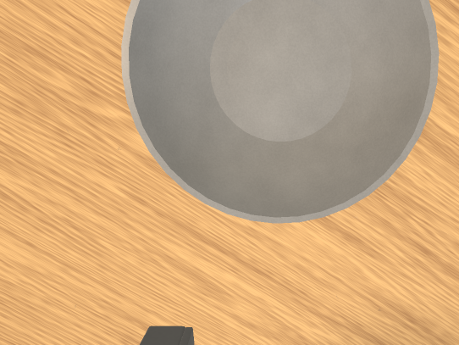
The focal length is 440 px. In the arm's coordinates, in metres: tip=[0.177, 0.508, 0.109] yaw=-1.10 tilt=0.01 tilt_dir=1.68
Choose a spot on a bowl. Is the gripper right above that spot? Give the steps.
Bowl: pixel (279, 97)
Spot straight below the gripper: (312, 193)
Gap right in the picture ≈ -0.015 m
Gap up in the picture ≈ 0.041 m
Picture right, in the arm's axes = (cos(yaw), sin(yaw)) = (cos(-1.10), sin(-1.10)) = (0.454, -0.891)
Picture up, in the arm's axes = (-sin(yaw), cos(yaw)) = (0.891, 0.454)
Move = gap right · picture right + gap up · picture up = -0.015 · (0.454, -0.891) + 0.041 · (0.891, 0.454) = (0.030, 0.032) m
Target = tip + move = (0.177, 0.508) + (0.030, 0.032) = (0.207, 0.540) m
Distance to move = √(0.030² + 0.032²) = 0.044 m
Lined up (within 0.02 m)? 0.044 ≥ 0.02, so no
